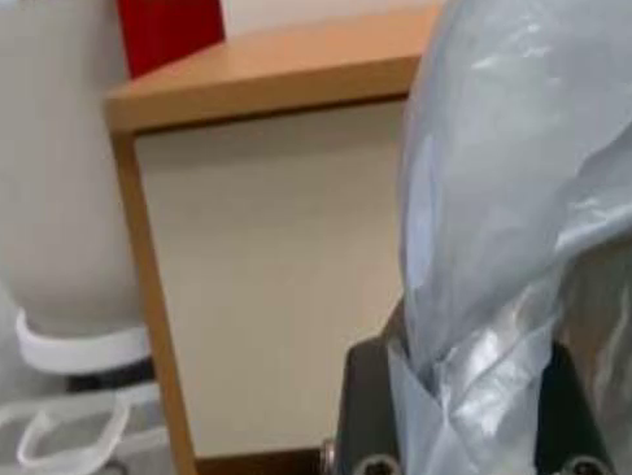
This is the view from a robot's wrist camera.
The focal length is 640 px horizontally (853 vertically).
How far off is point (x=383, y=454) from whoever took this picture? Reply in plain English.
Point (x=383, y=454) sits about 10 centimetres away.

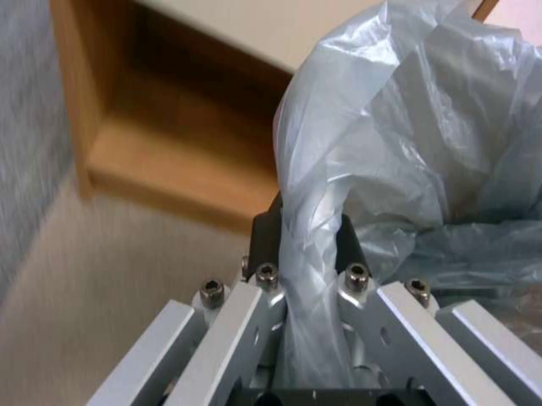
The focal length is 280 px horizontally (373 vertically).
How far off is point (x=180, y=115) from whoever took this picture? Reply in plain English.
Point (x=180, y=115) sits about 49 centimetres away.

